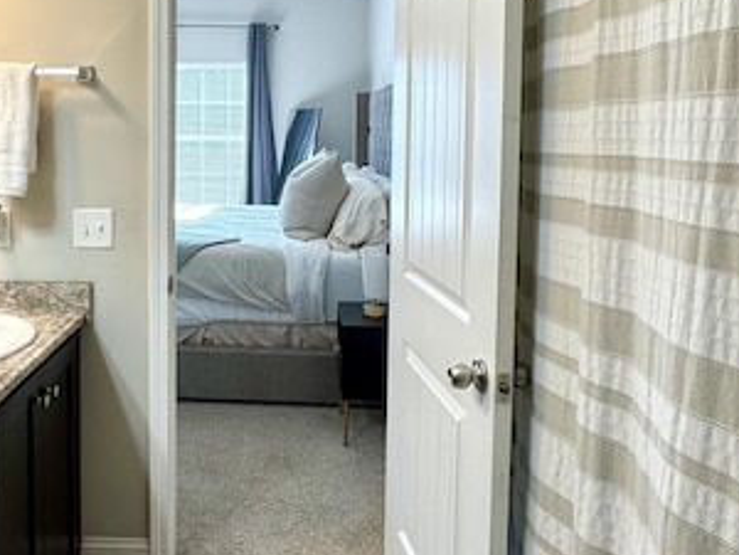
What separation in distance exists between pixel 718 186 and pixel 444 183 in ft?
2.15

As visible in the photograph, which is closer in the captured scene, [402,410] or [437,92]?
[437,92]

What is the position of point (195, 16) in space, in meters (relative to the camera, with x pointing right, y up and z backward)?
(-1.70, 2.55, -5.92)

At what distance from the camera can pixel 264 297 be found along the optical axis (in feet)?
10.6

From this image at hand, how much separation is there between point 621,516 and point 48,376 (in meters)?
1.34

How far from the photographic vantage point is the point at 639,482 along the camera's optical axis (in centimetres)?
116

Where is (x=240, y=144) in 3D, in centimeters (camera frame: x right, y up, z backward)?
(-130, 133, -626)

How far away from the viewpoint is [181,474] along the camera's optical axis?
273 centimetres

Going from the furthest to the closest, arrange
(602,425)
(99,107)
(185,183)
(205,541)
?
(185,183)
(205,541)
(99,107)
(602,425)

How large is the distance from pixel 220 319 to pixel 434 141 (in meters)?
1.96

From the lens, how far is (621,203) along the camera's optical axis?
1157mm

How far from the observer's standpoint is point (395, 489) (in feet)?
6.71

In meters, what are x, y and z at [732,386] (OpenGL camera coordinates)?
(0.44, -0.12, -0.96)

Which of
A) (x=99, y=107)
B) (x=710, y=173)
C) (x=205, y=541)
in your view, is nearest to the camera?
(x=710, y=173)

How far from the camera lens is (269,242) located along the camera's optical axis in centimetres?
340

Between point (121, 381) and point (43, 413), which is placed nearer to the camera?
point (43, 413)

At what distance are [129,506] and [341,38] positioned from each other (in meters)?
5.07

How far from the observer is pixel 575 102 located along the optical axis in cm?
129

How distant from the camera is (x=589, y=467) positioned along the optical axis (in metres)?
1.26

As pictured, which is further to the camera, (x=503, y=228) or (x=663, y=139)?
(x=503, y=228)

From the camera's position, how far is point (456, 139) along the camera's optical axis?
4.69ft

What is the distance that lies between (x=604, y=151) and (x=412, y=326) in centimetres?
76

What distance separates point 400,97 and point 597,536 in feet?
3.69
